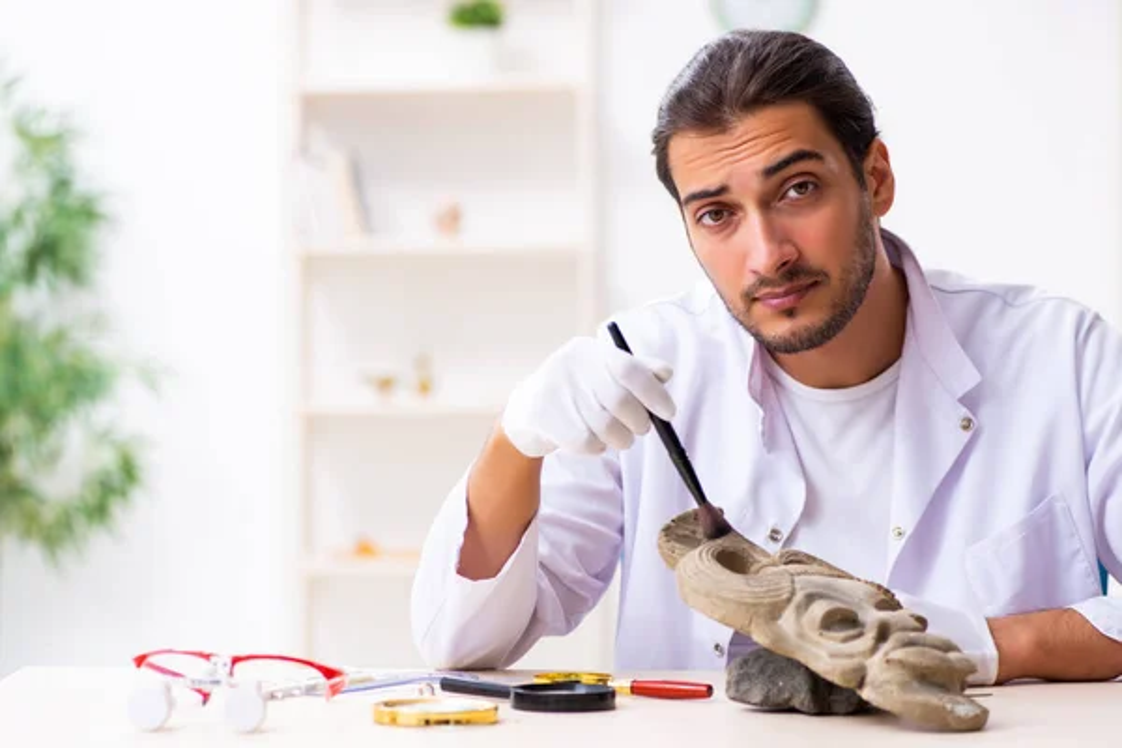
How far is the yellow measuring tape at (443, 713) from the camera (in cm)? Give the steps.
Edge pixels: (372, 712), (499, 712)
Physical size ≈ 7.2 cm
Size in the image = 499 - 372 = 127 px
Focal length ≈ 2190 px
Distance from the camera = focal length · physical size / size in the image = 2190 · 7.2 / 127 = 124.2 cm
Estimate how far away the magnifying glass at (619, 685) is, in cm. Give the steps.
Edge pixels: (533, 678), (713, 693)
Physical size ≈ 11.0 cm
Size in the image = √((713 - 533)² + (693 - 678)²) = 181 px
Distance from the camera = focal length · physical size / size in the image = 2190 · 11.0 / 181 = 133.1 cm
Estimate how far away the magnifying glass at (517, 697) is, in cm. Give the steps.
Edge pixels: (442, 690), (616, 698)
Physical size ≈ 10.2 cm
Size in the image = √((616 - 442)² + (698 - 690)²) = 174 px
Distance from the camera = focal length · physical size / size in the image = 2190 · 10.2 / 174 = 128.4 cm
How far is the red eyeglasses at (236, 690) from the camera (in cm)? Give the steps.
Edge pixels: (131, 688), (340, 691)
Physical size ≈ 12.4 cm
Size in the image = √((340 - 131)² + (691 - 688)²) = 209 px
Distance from the camera = focal length · physical size / size in the image = 2190 · 12.4 / 209 = 129.9 cm
